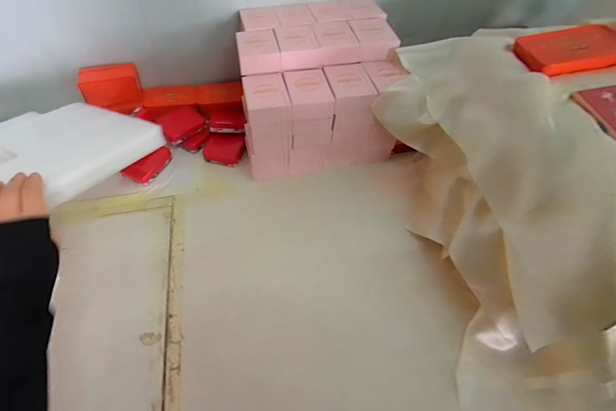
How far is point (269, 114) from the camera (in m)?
0.501
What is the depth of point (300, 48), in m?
0.538
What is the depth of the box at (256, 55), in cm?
54.6
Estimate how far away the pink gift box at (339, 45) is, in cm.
55.5
